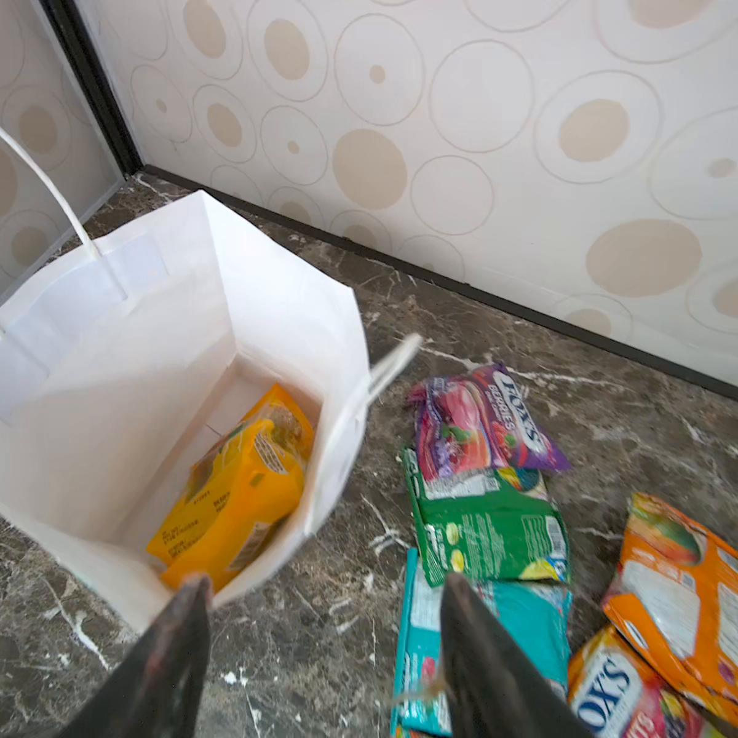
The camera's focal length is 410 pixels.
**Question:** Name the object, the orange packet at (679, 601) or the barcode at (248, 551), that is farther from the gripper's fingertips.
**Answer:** The orange packet.

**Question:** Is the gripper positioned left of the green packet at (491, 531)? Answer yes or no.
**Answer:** Yes.

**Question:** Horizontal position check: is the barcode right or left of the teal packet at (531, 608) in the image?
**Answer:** Left.

